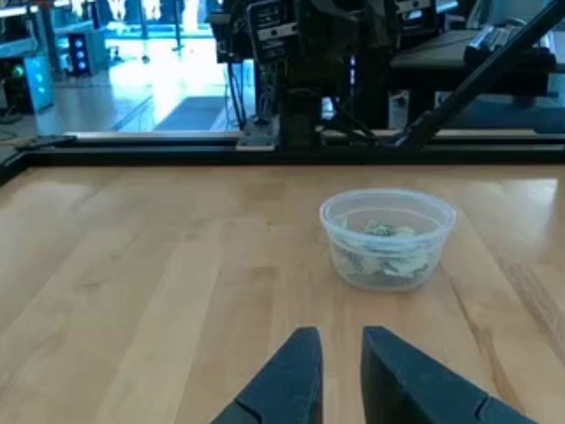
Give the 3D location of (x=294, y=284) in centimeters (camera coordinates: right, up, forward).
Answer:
(1.0, -5.8, 45.6)

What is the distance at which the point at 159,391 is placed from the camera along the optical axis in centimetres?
33.4

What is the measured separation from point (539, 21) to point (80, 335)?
0.64 metres

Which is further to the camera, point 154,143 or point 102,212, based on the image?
point 154,143

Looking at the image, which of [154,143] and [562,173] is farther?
[154,143]

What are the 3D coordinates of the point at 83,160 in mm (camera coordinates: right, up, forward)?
(-263, 67, 760)

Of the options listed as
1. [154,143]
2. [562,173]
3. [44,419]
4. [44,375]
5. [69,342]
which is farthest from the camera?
[154,143]

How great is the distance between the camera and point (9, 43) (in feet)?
12.85

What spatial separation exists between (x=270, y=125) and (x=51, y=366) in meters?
0.53

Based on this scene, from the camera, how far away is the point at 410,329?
0.39 m

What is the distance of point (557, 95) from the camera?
1107 millimetres

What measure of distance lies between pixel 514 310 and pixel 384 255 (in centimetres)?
10.4

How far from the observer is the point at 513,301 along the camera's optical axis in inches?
16.74

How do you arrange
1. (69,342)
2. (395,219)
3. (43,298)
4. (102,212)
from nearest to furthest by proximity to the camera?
(69,342), (43,298), (395,219), (102,212)

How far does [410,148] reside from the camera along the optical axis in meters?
0.75

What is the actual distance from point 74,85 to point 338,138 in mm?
4085

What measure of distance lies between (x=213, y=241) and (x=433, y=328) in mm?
226

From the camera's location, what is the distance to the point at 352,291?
0.44 meters

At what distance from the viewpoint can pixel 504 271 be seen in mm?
472

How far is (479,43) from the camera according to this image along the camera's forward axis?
112.9 cm

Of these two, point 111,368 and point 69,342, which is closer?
point 111,368

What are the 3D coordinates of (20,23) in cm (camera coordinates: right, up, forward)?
(-184.7, 132.3, 408.0)

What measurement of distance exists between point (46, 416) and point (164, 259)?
0.660ft
